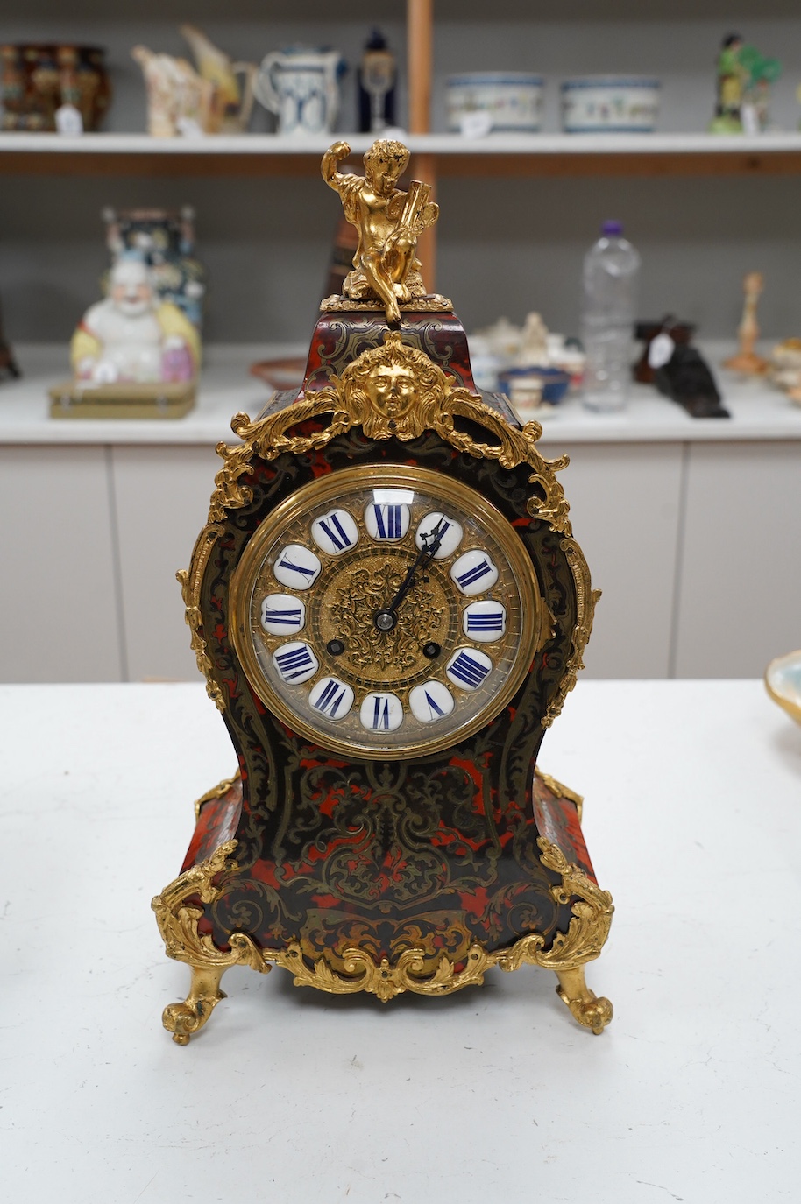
* **more distant of the gilt bronze cherub figurine @ column 383, row 223 / the plastic water bottle:** plastic water bottle
* **more distant of the clock dial / the blue and white bowl @ column 610, row 105:** blue and white bowl
* **more distant of point column 725, row 640 / the boulle marquetry clock case:** point column 725, row 640
* **more distant of point column 232, row 525 / the porcelain figurine @ column 134, row 334:** porcelain figurine @ column 134, row 334
* **more distant of point column 22, row 859 / point column 703, row 696:** point column 703, row 696
